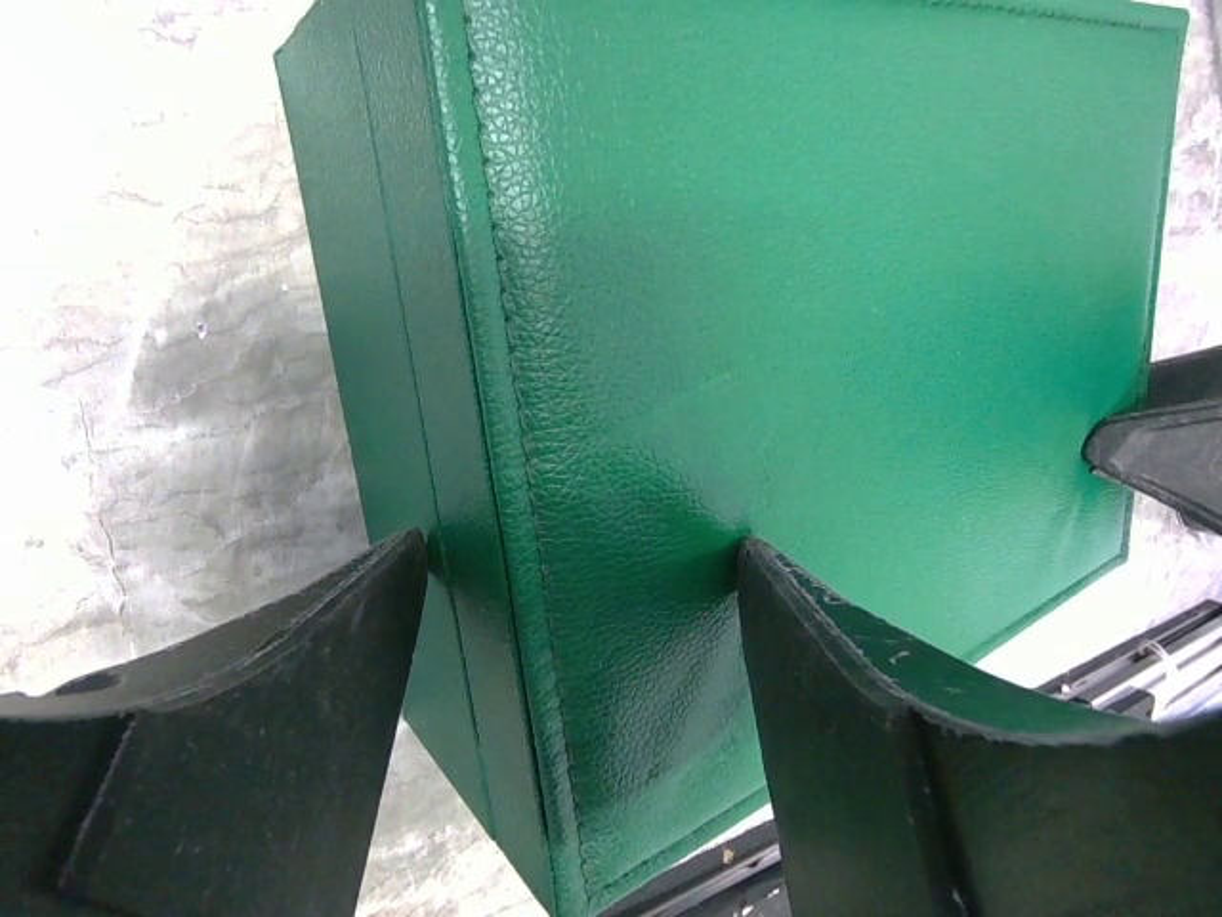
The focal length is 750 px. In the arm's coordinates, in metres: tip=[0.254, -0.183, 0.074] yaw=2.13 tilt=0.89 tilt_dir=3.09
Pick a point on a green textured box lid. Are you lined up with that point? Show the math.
Green textured box lid: at (684, 276)
Spot straight below the gripper: (578, 552)
Gap right in the picture ≈ 0.005 m
Gap up in the picture ≈ 0.053 m
Picture right, in the arm's axes = (cos(yaw), sin(yaw)) = (cos(2.13), sin(2.13)) = (-0.531, 0.848)
Picture up, in the arm's axes = (-sin(yaw), cos(yaw)) = (-0.848, -0.531)
Move = gap right · picture right + gap up · picture up = 0.005 · (-0.531, 0.848) + 0.053 · (-0.848, -0.531) = (-0.048, -0.024) m
Goal = tip + move = (0.254, -0.183) + (-0.048, -0.024) = (0.206, -0.207) m
Distance to move = √((-0.048)² + (-0.024)²) = 0.054 m
Lined up (within 0.02 m)? 0.054 ≥ 0.02, so no
